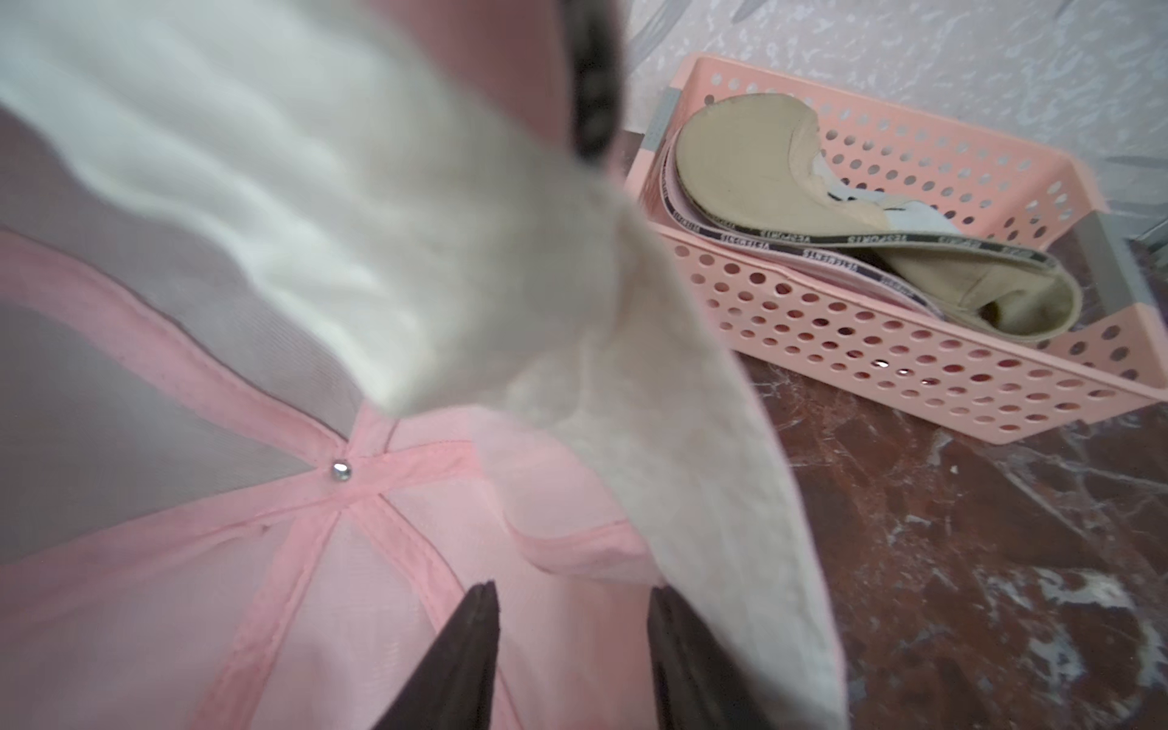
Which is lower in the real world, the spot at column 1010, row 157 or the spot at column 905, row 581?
the spot at column 905, row 581
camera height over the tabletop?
23.7 cm
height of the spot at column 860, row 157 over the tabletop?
4.2 cm
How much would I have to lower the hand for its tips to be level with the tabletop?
13.0 cm
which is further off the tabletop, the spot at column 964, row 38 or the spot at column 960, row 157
the spot at column 964, row 38
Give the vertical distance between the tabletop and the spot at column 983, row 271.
9.9 cm
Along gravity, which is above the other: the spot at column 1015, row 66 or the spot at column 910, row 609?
the spot at column 1015, row 66
